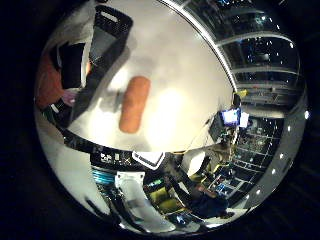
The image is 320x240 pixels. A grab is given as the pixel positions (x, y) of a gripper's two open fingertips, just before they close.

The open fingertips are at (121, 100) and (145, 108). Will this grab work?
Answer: Yes

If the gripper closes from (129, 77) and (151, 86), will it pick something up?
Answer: No

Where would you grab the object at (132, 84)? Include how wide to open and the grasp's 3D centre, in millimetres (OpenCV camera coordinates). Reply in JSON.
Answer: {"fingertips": [[121, 101], [145, 107]], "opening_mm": 90, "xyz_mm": [-125, 15, 248]}

